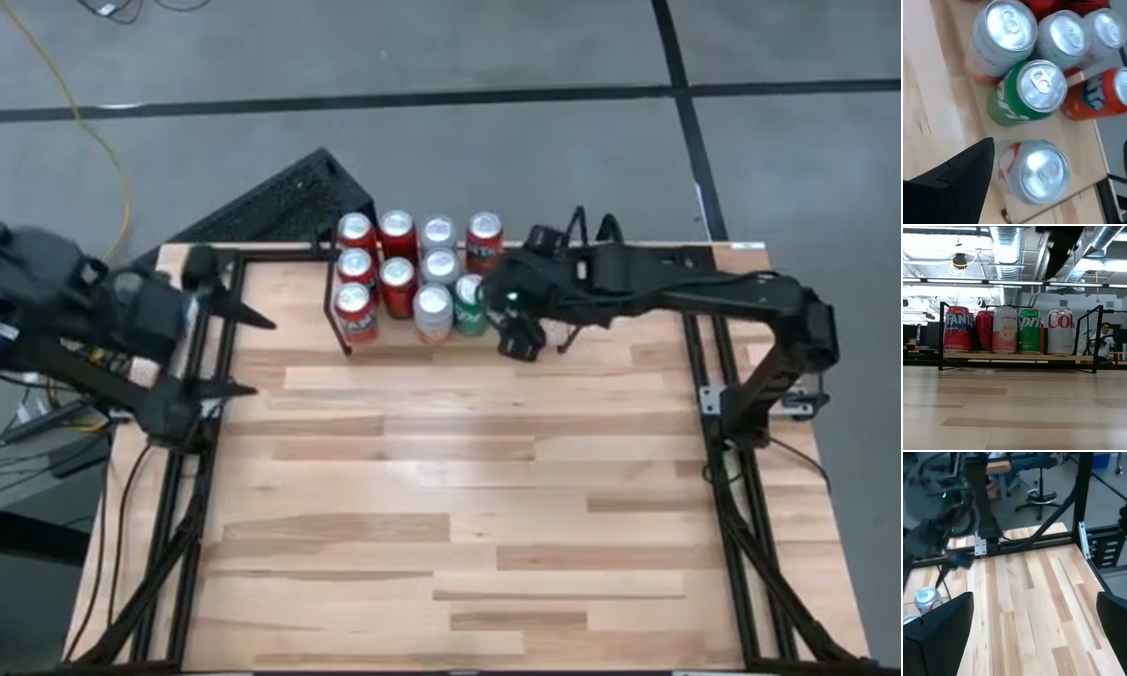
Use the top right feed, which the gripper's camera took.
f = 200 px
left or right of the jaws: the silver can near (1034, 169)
Looks like left.
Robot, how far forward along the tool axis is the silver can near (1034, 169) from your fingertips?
Around 7.0 cm to go.
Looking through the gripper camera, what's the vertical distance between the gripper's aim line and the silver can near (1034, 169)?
Around 6.5 cm down, I think.
